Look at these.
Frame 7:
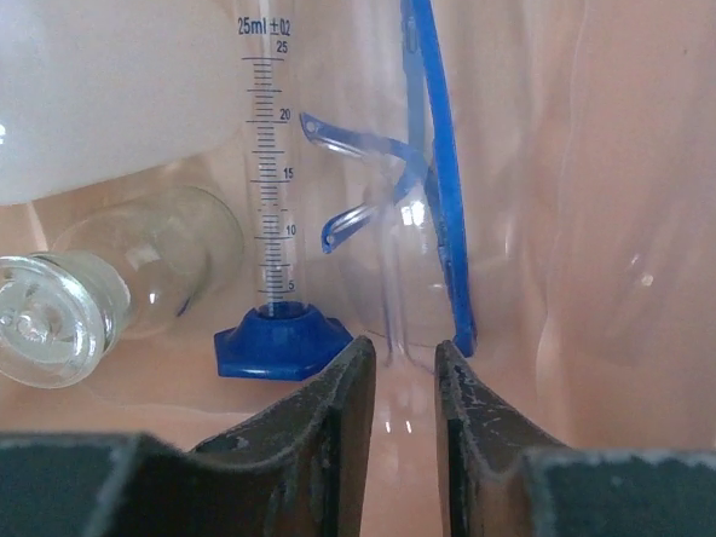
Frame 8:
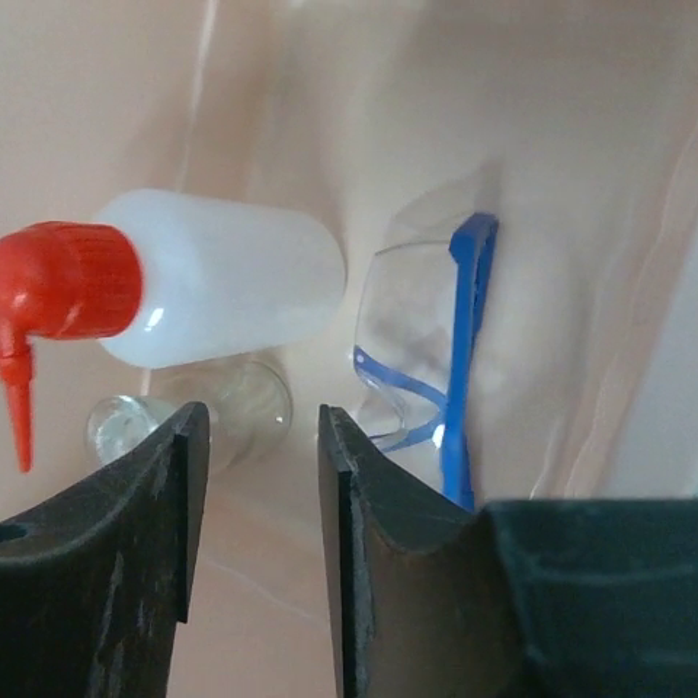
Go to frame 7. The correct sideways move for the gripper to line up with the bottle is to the left.
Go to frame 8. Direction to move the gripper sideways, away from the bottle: right.
